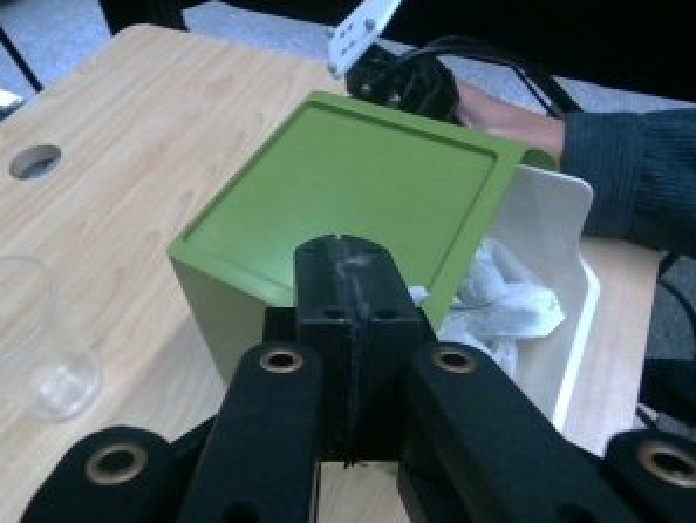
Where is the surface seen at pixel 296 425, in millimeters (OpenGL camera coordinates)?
(-6, -20, -60)

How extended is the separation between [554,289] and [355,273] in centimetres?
23.7

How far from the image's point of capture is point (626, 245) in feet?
1.258

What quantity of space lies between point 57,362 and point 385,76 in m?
0.251

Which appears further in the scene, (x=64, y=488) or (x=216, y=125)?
(x=216, y=125)

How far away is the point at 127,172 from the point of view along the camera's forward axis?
441 mm

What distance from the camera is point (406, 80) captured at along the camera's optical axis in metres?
0.334

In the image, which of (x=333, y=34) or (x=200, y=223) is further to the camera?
(x=333, y=34)

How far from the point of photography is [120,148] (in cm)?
46.1

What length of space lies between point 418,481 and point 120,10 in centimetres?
162.5

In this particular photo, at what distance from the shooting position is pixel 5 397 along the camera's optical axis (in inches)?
10.13

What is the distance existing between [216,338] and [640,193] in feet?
0.925

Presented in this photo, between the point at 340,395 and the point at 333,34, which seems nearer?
the point at 340,395

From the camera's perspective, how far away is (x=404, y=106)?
337 millimetres

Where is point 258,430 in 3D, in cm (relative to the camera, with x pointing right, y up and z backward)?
(-1.1, -2.0, -5.9)

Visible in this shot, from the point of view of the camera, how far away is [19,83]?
163.0 centimetres

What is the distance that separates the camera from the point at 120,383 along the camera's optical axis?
317 millimetres
